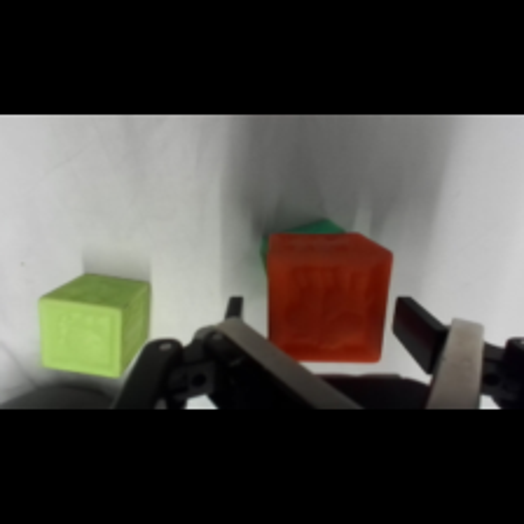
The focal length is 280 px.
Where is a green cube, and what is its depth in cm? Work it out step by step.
Pixel: (94, 323)
Edge pixels: (87, 374), (99, 276)
Apparent span = √((99 − 87)² + (374 − 276)²) = 99 px
Real span ≈ 7.2 cm
Depth = focal length × real span / apparent span = 280 × 7.2 / 99 = 20.4 cm
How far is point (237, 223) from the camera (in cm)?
21.9
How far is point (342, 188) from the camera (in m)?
0.212
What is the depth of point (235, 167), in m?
0.208
